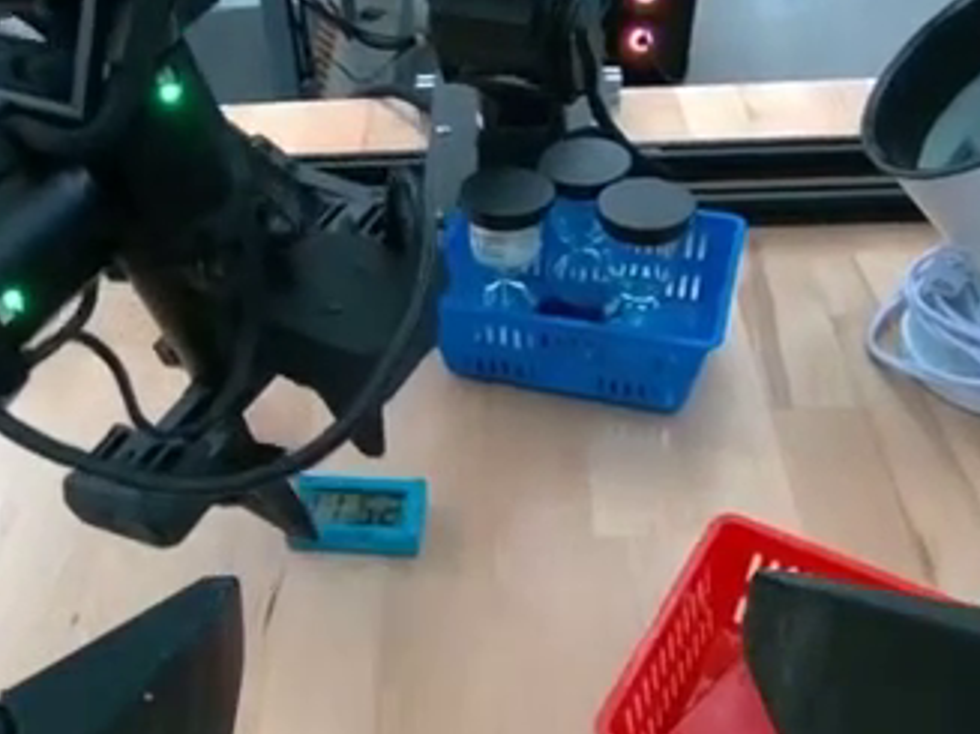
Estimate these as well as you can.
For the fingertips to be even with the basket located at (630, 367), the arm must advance 14.6 in.
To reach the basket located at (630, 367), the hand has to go right.
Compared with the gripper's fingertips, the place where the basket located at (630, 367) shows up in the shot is higher.
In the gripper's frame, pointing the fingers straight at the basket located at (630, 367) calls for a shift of 3.7 in to the right and 2.9 in down.
